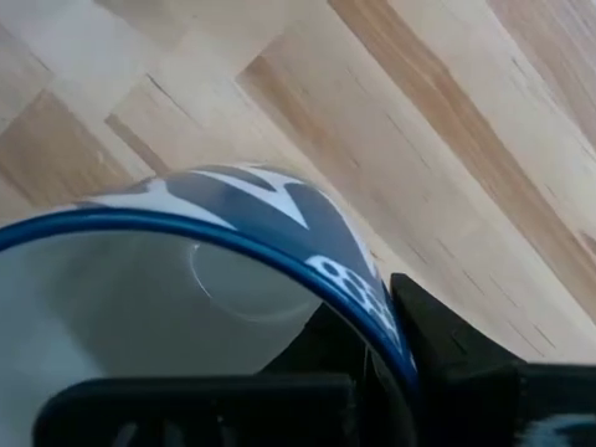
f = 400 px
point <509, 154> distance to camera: 6.0 in
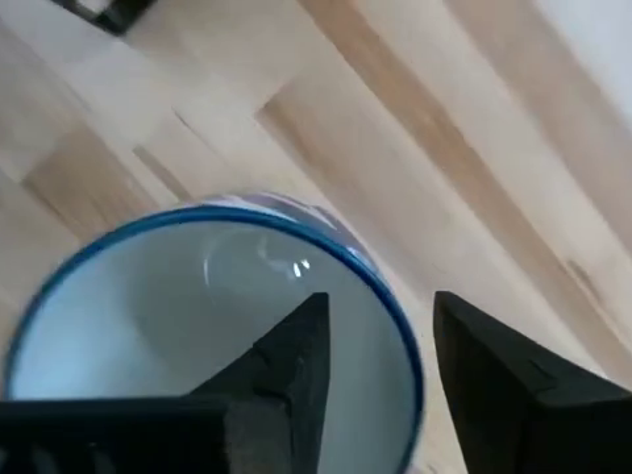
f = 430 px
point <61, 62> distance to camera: 6.8 in
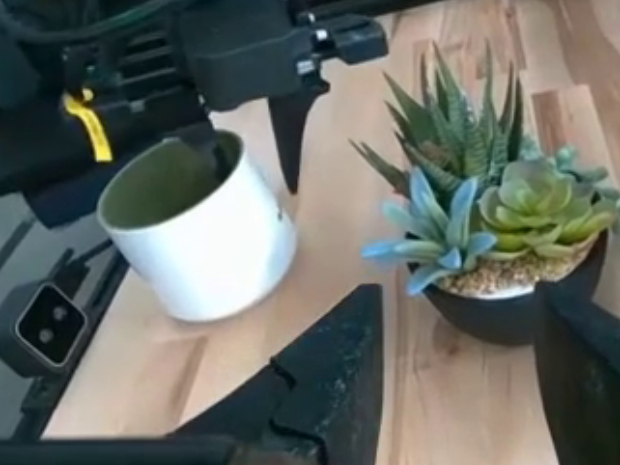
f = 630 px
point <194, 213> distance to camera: 14.2 in
